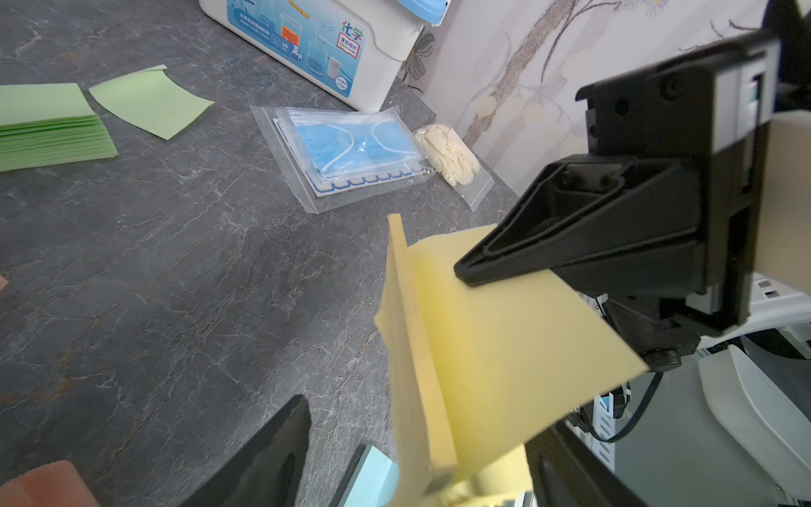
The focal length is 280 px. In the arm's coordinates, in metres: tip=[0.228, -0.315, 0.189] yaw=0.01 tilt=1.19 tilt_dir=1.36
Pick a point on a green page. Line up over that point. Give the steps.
Green page: at (142, 96)
Spot straight below the gripper: (304, 453)
Gap right in the image ~ -0.230 m
Gap up in the image ~ 0.280 m
Image right, in the arm's axes = (cos(yaw), sin(yaw)) = (cos(0.01), sin(0.01)) = (1.000, 0.010)
Image up, in the arm's axes = (-sin(yaw), cos(yaw)) = (-0.010, 1.000)
Move = gap right * image right + gap up * image up = -0.230 * (1.000, 0.010) + 0.280 * (-0.010, 1.000) = (-0.233, 0.278) m
Target = tip + move = (0.228, -0.315) + (-0.233, 0.278) = (-0.005, -0.037) m
Length of the move = sqrt((-0.233)**2 + 0.278**2) = 0.363 m
Lined up before moving (within 0.02 m)? 0.363 >= 0.02, so no
